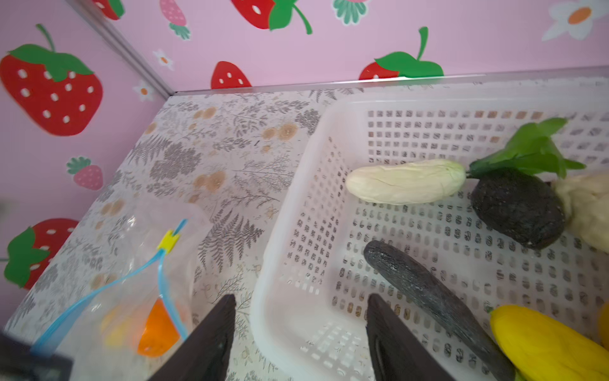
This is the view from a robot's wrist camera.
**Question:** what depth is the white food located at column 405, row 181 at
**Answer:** Looks like 25.1 cm.

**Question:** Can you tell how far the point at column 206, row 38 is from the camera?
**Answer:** About 50.6 cm.

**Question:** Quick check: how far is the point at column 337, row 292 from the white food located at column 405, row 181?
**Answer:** That's roughly 15.2 cm.

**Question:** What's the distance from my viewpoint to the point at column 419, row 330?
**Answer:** I'd say 22.3 cm.

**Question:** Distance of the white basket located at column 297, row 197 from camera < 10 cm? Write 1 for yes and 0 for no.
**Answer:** 0

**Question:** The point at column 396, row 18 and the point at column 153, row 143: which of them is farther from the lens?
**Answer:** The farther one is the point at column 153, row 143.

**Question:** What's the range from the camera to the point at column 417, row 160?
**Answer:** Roughly 28.2 cm from the viewpoint.

